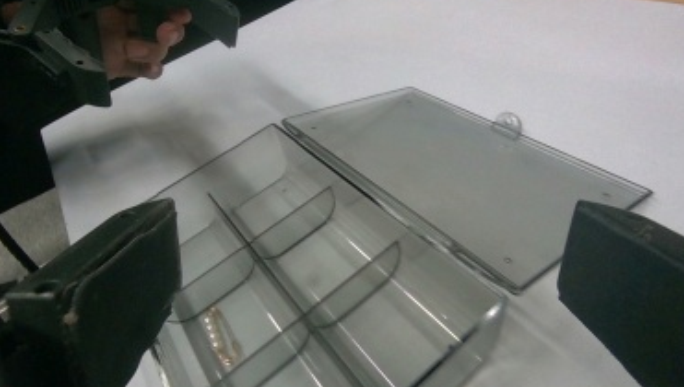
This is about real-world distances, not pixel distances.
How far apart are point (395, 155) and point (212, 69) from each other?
0.893ft

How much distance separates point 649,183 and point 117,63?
359mm

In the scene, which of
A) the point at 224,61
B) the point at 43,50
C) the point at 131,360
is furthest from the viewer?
the point at 224,61

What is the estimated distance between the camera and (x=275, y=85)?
0.392 meters

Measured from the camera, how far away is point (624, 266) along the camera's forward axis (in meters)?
0.073

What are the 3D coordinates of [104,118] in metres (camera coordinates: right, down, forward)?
(-0.259, -0.081, 0.424)

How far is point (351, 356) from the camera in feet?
0.631

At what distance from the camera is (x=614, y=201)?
0.734 feet

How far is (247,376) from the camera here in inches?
7.18

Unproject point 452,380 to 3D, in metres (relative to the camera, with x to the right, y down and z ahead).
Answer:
(0.045, 0.076, 0.165)

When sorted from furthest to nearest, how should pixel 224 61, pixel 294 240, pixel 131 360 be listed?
pixel 224 61, pixel 294 240, pixel 131 360

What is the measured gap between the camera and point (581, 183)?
0.776 feet

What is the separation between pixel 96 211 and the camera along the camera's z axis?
31.4cm

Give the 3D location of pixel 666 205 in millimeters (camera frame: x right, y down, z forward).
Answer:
(171, 6, 216)

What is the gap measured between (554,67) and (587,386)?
0.802ft

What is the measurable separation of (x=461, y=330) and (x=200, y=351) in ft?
0.442

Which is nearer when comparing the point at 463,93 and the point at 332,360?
the point at 332,360

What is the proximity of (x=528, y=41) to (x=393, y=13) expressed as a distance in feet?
0.516

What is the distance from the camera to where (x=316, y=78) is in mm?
385

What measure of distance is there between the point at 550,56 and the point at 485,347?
26.3 cm

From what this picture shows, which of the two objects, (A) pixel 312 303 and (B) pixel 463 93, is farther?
(B) pixel 463 93

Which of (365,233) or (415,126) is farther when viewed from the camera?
(415,126)

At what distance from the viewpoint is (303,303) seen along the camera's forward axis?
0.220 m
